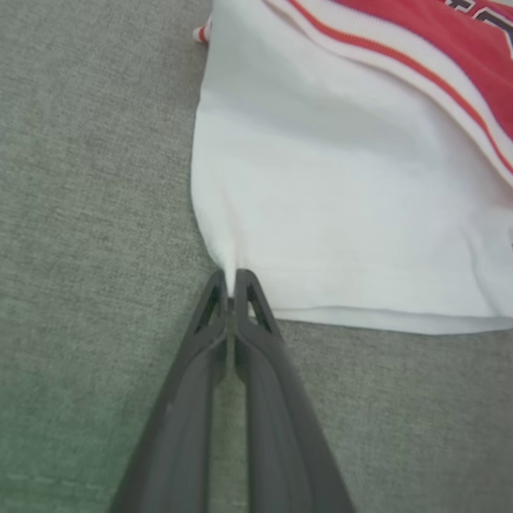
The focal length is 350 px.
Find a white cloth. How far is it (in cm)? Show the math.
Pixel: (354, 198)
Edge pixels: (357, 325), (382, 72)
Span in pixels = sqrt((382 - 357)^2 + (325 - 72)^2) = 254 px
Physical span ≈ 8.2 cm
Distance from the camera = focal length * physical span / span in pixels = 350 * 8.2 / 254 = 11.3 cm
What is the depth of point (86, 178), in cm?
9.8
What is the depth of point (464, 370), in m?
0.113
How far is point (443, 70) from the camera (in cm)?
11.5
